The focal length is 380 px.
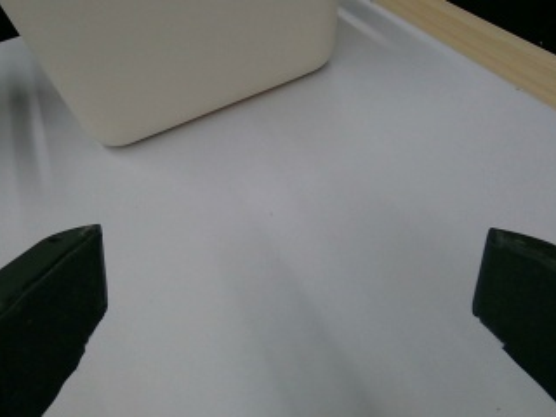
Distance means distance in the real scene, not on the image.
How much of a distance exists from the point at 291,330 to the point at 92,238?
0.163 meters

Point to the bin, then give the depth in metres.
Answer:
(171, 59), 0.277 metres

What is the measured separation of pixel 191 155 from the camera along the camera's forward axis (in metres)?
0.313

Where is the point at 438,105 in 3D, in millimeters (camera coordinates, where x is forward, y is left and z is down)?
(330, -136, -88)

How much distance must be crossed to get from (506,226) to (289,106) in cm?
19.3

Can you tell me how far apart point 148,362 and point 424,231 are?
19.1cm

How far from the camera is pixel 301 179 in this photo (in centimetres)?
29.0

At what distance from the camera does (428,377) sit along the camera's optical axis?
20.1cm

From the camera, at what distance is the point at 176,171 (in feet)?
0.999

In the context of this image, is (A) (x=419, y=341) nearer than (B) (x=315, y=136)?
Yes

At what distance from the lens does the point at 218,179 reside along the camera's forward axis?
295mm

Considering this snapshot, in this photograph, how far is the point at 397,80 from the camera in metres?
0.354

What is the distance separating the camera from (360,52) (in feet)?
1.259

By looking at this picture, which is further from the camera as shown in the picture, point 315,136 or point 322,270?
point 315,136

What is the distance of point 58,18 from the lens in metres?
0.220

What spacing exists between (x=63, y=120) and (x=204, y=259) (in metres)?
0.224

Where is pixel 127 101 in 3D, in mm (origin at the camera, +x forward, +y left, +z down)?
(286, 117, -83)

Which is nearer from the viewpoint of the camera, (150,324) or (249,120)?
(150,324)
